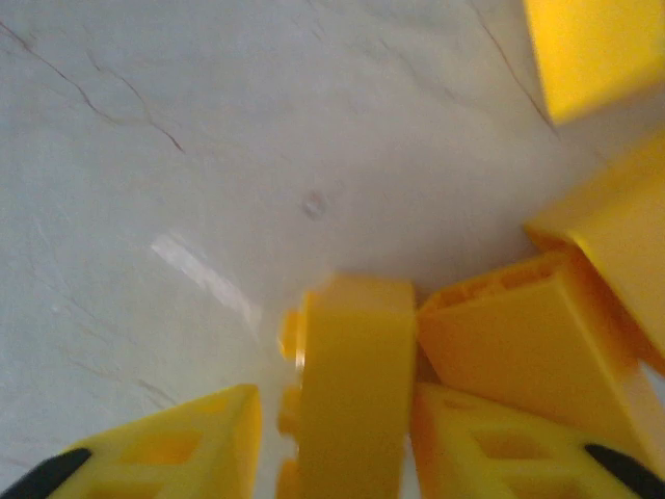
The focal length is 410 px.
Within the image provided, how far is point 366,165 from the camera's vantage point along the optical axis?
95 millimetres

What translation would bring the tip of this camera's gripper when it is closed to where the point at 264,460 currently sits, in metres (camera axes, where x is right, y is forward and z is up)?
(-0.019, 0.017, -0.022)

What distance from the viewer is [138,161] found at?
0.106 m

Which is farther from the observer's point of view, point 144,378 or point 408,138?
point 144,378

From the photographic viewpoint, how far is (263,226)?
102mm

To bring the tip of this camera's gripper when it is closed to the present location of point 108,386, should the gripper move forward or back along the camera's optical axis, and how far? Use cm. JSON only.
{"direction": "forward", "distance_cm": 2.4}

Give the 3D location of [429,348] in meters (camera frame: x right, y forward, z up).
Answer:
(0.021, 0.086, -0.021)

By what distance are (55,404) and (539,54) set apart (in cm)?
15.5

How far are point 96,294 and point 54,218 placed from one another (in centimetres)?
2.4

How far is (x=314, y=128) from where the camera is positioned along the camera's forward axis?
96mm

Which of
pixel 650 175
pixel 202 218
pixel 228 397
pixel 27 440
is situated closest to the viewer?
pixel 650 175

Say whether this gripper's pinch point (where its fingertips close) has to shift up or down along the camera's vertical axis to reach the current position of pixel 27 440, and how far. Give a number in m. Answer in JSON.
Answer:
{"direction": "down", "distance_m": 0.023}

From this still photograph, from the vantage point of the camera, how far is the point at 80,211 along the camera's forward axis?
0.111 metres

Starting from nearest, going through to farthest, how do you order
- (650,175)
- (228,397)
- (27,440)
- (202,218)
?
(650,175), (228,397), (202,218), (27,440)

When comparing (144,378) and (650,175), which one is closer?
(650,175)

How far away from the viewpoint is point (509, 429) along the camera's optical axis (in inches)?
2.74

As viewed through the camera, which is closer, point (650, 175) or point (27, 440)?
point (650, 175)

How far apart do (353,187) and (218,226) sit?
0.036m

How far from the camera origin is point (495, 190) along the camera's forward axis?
0.297 ft

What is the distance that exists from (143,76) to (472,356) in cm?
10.1

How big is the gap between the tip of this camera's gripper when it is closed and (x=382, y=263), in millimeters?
34

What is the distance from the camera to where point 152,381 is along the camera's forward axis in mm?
114

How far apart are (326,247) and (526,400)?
0.172 feet

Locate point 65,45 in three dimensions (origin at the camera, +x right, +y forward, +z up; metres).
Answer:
(-0.068, 0.105, 0.054)

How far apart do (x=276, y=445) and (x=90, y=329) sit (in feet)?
0.203

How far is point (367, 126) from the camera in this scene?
9.4 centimetres

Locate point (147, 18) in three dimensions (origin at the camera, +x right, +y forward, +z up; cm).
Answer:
(-4.5, 10.0, 5.8)
